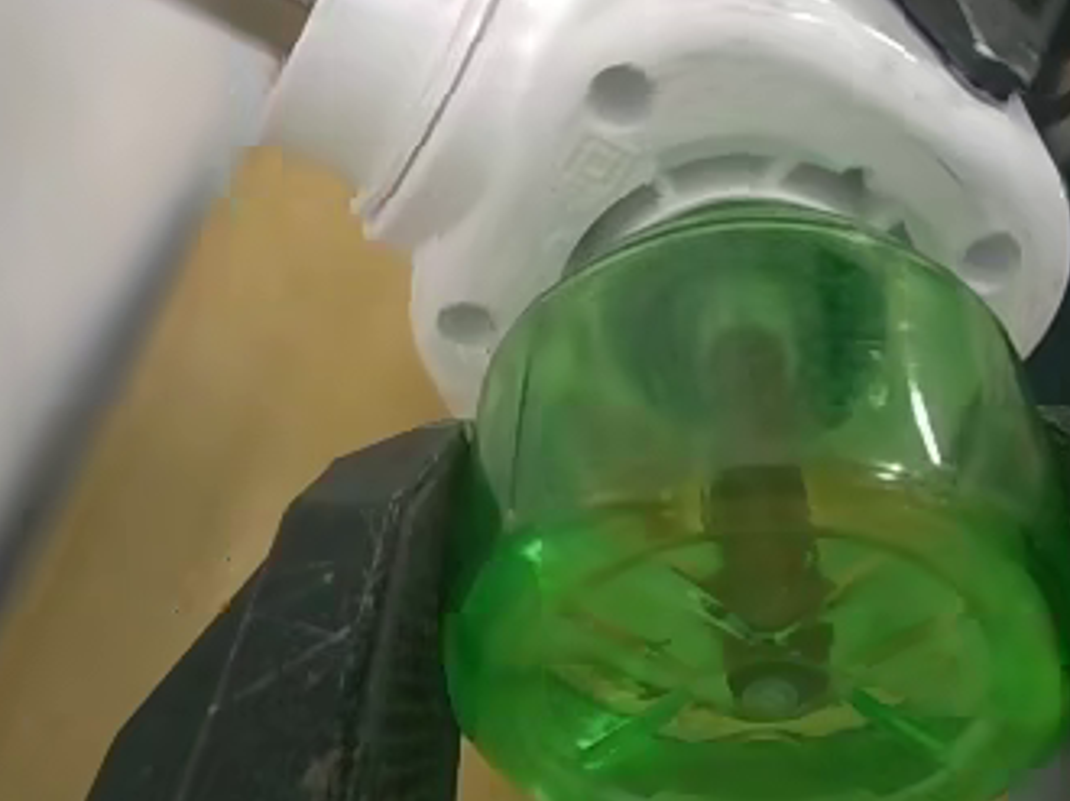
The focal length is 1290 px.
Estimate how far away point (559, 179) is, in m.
0.11
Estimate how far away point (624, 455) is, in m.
0.08
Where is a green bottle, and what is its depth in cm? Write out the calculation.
Pixel: (770, 614)
Edges: (450, 609), (1045, 460)
Span in the image = sqrt((1045 - 450)^2 + (609 - 460)^2) = 613 px
Physical span: about 4.0 cm
Distance from the camera = focal length * physical span / span in the image = 1290 * 4.0 / 613 = 8.4 cm
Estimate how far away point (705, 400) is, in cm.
8.3
